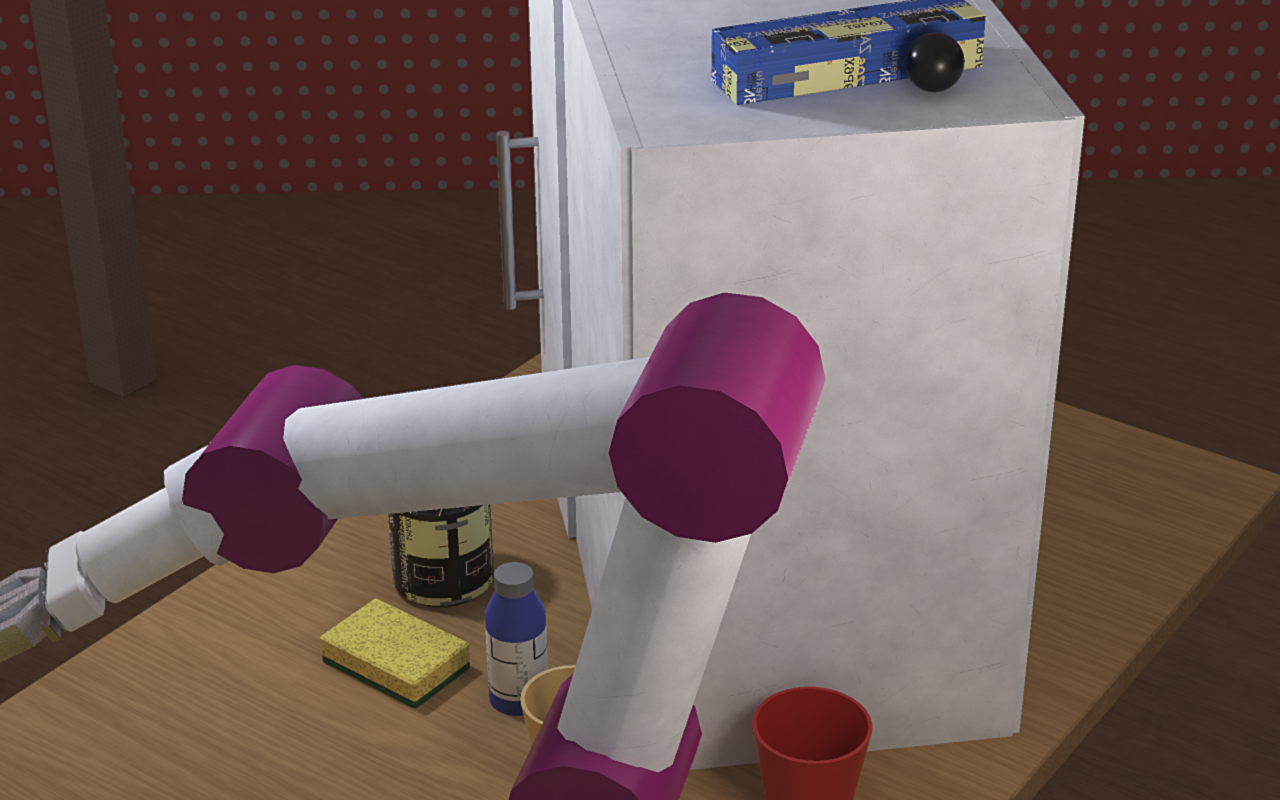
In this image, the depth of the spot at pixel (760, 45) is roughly 1.45 metres.
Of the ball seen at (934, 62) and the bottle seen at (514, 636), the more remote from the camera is the bottle.
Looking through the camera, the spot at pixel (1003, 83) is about 1.49 metres away.
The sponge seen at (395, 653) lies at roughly 1.76 metres from the camera.
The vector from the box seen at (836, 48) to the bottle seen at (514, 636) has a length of 0.53 metres.
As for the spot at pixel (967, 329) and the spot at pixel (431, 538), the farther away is the spot at pixel (431, 538).
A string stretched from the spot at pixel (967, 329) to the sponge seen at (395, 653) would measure 0.55 metres.
